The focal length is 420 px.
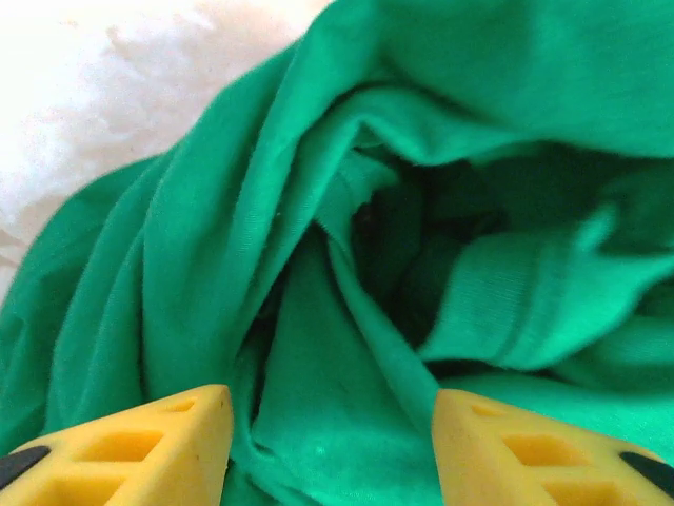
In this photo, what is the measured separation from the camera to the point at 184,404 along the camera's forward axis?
0.082 metres

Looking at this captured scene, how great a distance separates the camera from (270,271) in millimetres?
110

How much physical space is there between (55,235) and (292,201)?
0.451 feet

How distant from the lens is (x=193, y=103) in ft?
0.739

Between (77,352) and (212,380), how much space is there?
0.185ft

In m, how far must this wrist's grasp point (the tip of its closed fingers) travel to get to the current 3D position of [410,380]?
0.023

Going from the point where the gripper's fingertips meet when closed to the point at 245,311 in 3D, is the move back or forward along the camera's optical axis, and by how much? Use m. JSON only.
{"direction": "forward", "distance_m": 0.021}

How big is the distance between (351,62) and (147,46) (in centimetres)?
18.2

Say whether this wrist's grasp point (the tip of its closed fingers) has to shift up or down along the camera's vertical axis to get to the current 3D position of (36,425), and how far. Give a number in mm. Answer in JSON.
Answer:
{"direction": "down", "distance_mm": 31}

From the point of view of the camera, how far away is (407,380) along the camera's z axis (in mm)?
106

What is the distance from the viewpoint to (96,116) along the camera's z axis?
0.673ft

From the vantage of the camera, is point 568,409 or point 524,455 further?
point 568,409

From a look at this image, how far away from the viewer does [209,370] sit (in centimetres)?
12.0

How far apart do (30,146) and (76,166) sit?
0.069ft

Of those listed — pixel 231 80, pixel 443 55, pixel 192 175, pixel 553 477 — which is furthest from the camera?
pixel 231 80

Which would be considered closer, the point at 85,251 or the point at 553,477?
the point at 553,477

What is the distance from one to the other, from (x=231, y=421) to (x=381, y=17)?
0.093 m

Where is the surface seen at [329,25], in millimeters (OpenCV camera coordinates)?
(0, -47, 83)

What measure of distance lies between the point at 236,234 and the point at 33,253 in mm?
128

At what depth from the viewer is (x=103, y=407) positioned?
4.81 inches

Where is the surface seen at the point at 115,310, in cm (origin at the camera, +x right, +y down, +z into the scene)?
(-6.6, 1.7, 12.6)

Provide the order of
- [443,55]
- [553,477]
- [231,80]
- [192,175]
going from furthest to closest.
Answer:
[231,80] → [192,175] → [443,55] → [553,477]

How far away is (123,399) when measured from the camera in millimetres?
124

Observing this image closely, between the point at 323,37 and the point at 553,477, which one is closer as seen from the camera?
the point at 553,477

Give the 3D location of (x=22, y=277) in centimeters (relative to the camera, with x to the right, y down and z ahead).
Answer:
(-12.9, 0.9, 17.2)

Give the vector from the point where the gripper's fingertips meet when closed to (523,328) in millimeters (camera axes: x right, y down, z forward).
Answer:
(44, -18, 1)

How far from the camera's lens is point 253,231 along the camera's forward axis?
0.338ft
